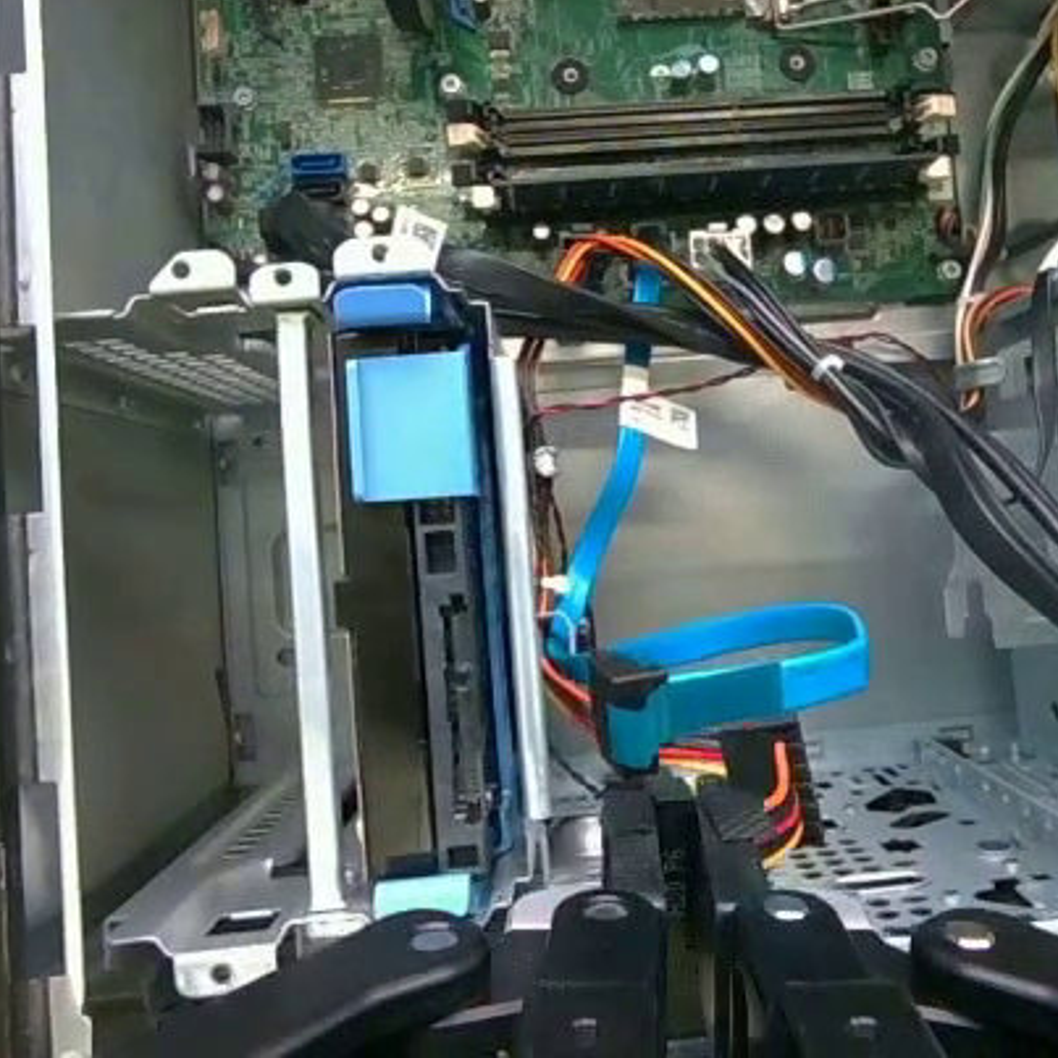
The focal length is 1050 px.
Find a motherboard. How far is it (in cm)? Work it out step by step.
Pixel: (502, 19)
Opposite edges: (200, 55), (946, 55)
Apparent span = 946 − 200 = 746 px
Physical span ≈ 24.4 cm
Depth = focal length × physical span ÷ apparent span = 1050 × 24.4 ÷ 746 = 34.3 cm
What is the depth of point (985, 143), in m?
0.345
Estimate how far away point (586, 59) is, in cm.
34.1
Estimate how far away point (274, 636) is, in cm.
33.5
